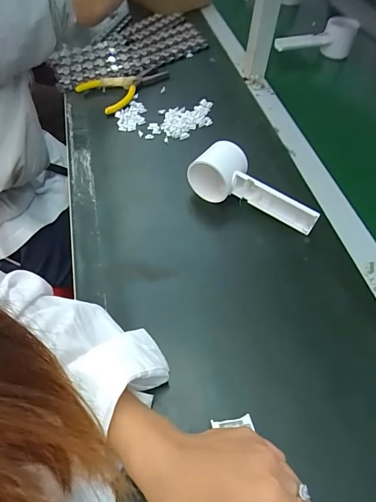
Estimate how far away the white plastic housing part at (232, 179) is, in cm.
42.9
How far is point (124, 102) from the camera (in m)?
0.573
